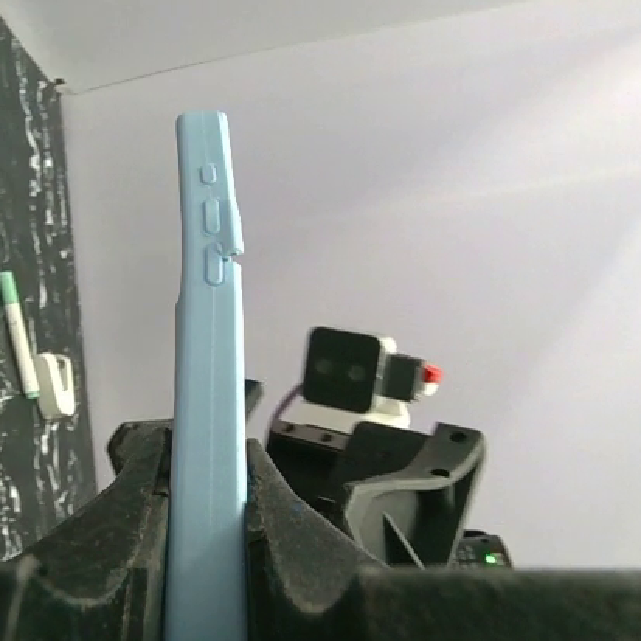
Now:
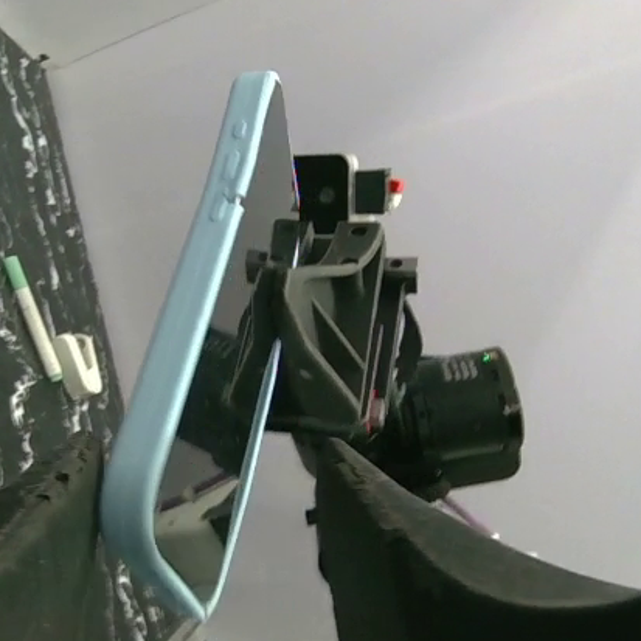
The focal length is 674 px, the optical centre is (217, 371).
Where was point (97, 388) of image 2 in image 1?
[69, 410]
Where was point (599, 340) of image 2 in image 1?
[552, 428]
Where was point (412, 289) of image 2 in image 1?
moved
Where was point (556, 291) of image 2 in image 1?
[517, 376]
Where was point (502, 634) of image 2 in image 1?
on the gripper
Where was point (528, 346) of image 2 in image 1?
[485, 425]
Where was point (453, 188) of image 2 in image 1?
[434, 266]
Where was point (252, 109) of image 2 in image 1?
moved
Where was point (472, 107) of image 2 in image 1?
[460, 194]
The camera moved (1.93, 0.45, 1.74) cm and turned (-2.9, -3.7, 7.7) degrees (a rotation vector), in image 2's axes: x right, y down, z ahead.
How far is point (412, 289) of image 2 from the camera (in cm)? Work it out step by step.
Same point in image 1: it moved, so can't triangulate
Estimated depth ≈ 32.1 cm
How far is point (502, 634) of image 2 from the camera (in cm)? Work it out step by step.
Same point in image 1: it moves with the camera, so can't triangulate
Estimated depth ≈ 5.6 cm
